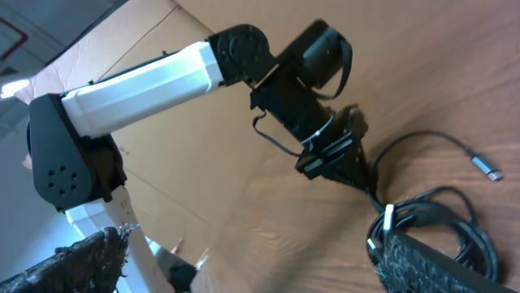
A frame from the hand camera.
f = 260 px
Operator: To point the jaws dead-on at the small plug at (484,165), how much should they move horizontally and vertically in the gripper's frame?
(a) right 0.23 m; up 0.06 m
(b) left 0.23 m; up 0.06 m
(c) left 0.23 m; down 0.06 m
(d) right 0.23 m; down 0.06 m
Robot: (d) right 0.23 m; down 0.06 m
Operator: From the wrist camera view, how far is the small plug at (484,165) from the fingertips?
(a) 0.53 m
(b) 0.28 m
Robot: (b) 0.28 m
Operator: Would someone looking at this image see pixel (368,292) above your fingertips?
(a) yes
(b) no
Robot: (b) no
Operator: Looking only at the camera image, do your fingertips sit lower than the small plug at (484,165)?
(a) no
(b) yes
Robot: (b) yes
